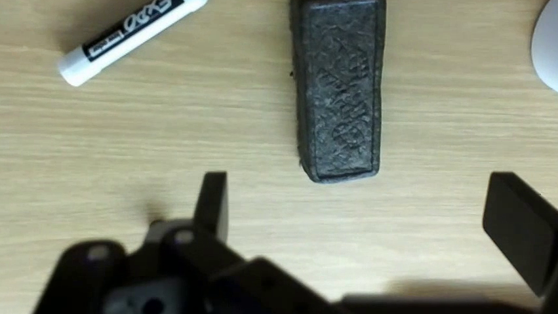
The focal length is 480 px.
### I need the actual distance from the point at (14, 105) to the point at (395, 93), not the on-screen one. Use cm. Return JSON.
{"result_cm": 24.1}

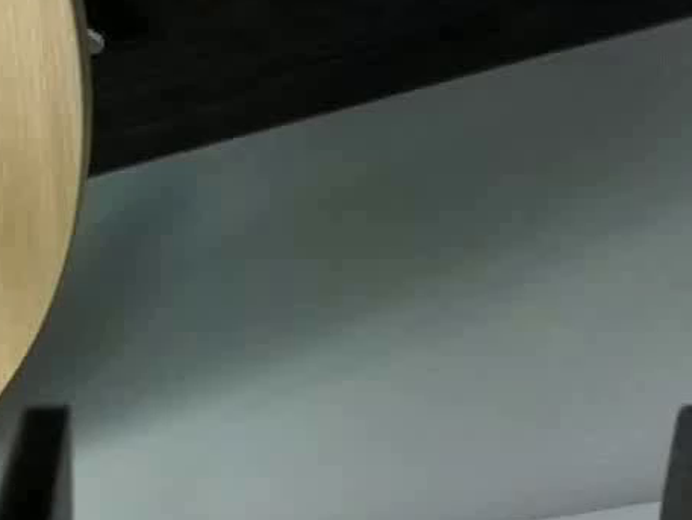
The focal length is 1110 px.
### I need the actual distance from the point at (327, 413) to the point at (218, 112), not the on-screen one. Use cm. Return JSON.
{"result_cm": 63.7}

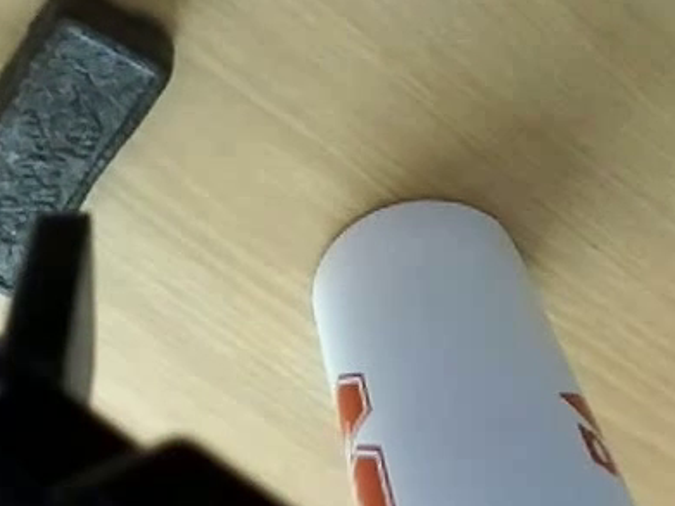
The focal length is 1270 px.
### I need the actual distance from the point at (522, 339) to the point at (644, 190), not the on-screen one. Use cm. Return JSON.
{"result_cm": 11.2}

